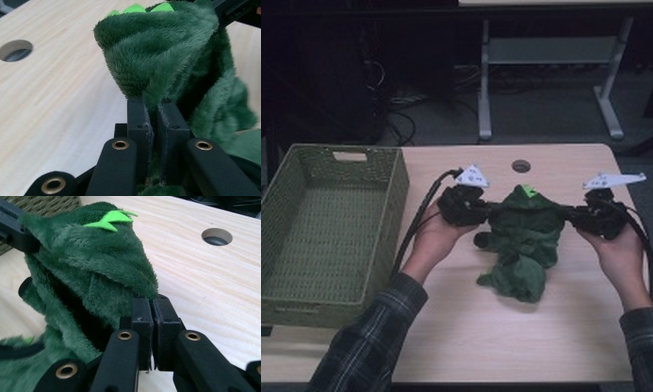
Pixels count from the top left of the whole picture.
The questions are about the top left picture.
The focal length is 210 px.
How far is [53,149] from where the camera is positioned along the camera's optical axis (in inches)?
8.37

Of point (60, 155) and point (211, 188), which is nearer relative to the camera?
point (211, 188)

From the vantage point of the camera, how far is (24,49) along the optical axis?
320 mm

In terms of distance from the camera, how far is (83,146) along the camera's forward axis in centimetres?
21.6

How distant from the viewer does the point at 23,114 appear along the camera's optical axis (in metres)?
0.236

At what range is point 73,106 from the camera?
9.69 inches

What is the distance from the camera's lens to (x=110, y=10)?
0.374 metres

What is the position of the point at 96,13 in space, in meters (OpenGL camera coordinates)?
(-0.061, 0.151, -0.367)

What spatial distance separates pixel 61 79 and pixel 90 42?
3.24 inches

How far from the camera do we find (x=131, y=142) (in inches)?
2.86

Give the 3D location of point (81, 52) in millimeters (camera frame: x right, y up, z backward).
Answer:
(-73, 68, -305)

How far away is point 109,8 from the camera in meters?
0.379

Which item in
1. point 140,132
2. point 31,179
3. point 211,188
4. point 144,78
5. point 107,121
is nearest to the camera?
point 211,188

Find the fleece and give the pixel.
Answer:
[166, 53]

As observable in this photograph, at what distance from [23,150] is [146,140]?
18.0 centimetres

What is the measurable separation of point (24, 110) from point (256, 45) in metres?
0.356

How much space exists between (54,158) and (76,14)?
0.862ft

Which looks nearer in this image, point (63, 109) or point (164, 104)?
point (164, 104)
